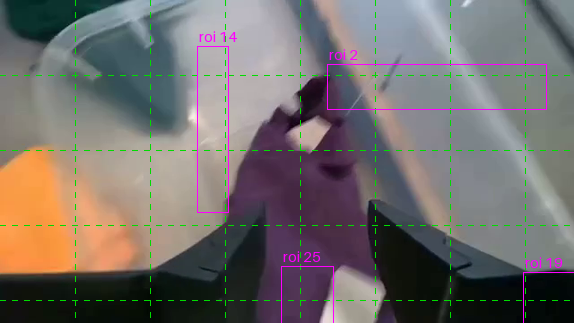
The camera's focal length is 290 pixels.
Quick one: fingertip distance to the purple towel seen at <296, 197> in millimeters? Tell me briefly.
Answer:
Close to 101 millimetres.
